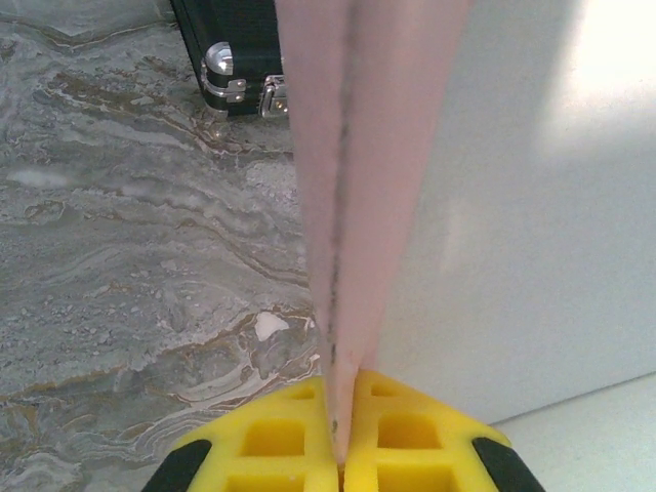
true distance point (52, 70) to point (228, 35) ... 0.142 metres
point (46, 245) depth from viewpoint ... 0.245 metres
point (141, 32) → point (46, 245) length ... 0.212 metres
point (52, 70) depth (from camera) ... 0.302 metres
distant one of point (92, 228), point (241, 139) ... point (241, 139)
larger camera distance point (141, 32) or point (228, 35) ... point (141, 32)
